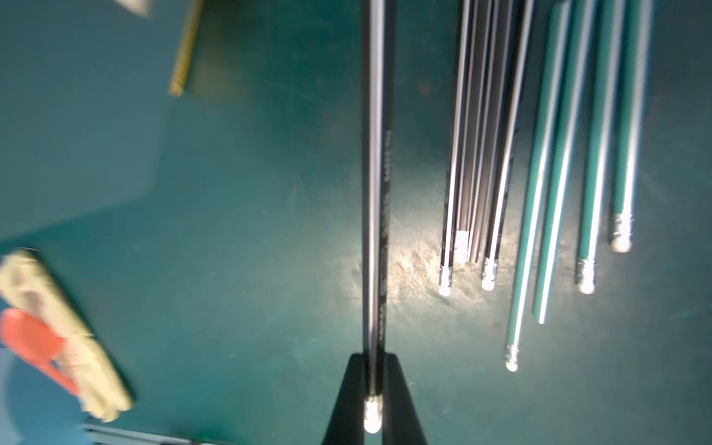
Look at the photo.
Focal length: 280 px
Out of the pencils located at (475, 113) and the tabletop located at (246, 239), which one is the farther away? The tabletop
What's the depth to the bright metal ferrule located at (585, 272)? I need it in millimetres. 146 mm
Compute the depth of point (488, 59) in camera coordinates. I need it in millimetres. 136 mm
